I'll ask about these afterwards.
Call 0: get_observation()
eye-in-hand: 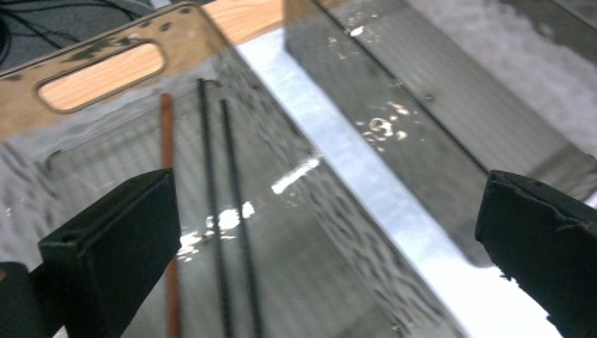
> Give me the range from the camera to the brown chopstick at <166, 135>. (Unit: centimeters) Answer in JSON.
{"answer_cm": 24.5}
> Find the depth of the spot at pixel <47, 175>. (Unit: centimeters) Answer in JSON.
{"answer_cm": 22.8}
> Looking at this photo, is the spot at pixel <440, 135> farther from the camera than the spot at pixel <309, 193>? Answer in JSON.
{"answer": false}
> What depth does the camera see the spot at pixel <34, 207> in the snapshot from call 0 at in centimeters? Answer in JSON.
{"answer_cm": 18.9}
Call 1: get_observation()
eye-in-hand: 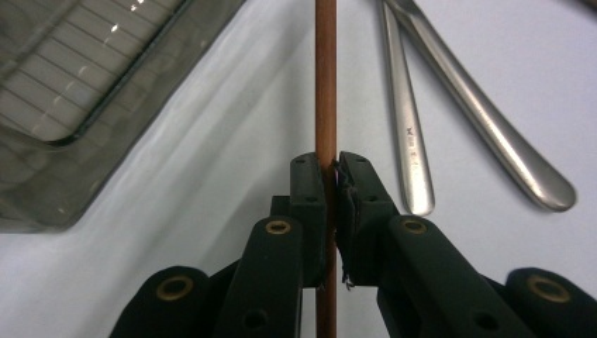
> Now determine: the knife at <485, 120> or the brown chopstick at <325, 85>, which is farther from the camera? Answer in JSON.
{"answer": "knife"}
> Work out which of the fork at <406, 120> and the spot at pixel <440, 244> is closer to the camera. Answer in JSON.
{"answer": "spot at pixel <440, 244>"}
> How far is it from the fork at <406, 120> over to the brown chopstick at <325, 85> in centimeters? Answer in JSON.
{"answer_cm": 5.9}
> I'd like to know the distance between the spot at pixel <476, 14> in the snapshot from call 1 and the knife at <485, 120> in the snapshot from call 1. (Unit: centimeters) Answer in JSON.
{"answer_cm": 6.0}
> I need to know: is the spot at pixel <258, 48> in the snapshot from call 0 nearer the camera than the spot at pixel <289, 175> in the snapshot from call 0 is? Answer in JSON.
{"answer": false}
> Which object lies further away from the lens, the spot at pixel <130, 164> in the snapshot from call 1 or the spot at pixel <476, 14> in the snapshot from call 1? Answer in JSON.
{"answer": "spot at pixel <476, 14> in the snapshot from call 1"}
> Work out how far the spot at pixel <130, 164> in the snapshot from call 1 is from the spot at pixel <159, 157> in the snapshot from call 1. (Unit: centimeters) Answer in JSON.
{"answer_cm": 1.3}
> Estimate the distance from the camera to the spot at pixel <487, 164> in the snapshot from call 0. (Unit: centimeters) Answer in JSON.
{"answer_cm": 24.8}
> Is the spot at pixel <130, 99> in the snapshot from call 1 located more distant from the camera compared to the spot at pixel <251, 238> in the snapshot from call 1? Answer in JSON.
{"answer": true}
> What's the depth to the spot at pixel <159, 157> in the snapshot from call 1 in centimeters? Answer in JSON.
{"answer_cm": 13.4}
